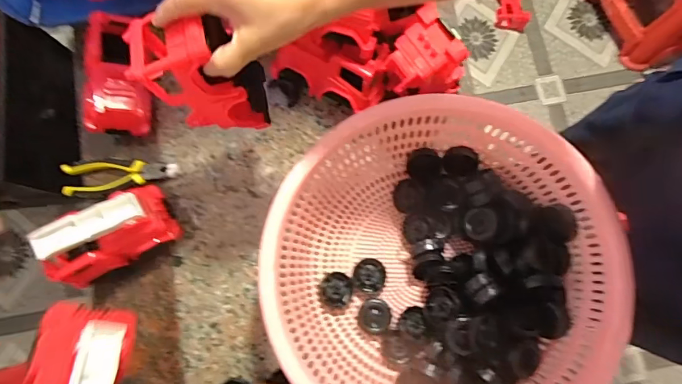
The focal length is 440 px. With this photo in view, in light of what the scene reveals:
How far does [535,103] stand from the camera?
1317 millimetres

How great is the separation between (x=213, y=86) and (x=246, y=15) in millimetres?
93

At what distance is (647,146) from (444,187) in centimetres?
23.7

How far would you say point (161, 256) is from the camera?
616mm

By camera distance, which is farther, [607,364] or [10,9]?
[10,9]

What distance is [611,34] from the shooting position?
1344 millimetres

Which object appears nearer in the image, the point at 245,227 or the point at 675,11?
the point at 245,227

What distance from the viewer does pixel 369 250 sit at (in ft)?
1.99

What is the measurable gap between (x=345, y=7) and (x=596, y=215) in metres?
0.36

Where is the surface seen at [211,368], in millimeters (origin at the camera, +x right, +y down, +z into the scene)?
(-175, 239, 589)

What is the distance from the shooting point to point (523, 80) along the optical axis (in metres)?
1.34

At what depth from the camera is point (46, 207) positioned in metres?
1.27

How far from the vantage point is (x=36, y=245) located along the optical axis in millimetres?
491

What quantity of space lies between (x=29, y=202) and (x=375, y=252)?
43.83 inches

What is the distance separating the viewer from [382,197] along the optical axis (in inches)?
24.34

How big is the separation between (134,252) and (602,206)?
56.6 cm

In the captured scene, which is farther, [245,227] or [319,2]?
[245,227]

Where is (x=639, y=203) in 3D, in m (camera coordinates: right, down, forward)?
(0.292, 0.011, 0.425)

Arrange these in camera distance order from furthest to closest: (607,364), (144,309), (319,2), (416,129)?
(144,309)
(416,129)
(607,364)
(319,2)

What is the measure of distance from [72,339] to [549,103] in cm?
132.6

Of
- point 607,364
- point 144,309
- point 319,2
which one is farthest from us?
point 144,309

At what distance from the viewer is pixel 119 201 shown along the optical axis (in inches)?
20.59

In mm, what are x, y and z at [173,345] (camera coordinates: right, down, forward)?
(-229, 209, 593)
